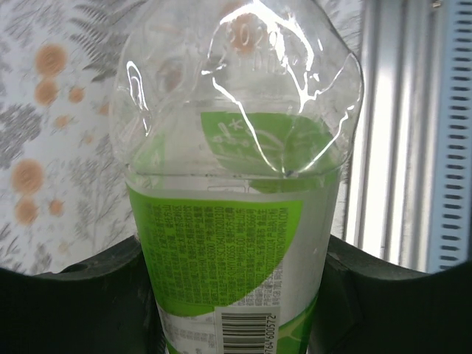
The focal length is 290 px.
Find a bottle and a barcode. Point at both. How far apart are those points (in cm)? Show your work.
Bottle: pixel (223, 248), depth ≈ 6.6 cm
Barcode: pixel (246, 332), depth ≈ 7.8 cm
Gap across the image ≈ 2.7 cm
Depth gap = 7.8 - 6.6 = 1.2 cm
Straight-line distance = √(gap across the image² + depth gap²) = √(2.7² + 1.2²) = 3.0 cm
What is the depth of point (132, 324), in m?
0.08
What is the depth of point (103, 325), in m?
0.06
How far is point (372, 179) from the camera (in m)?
0.32
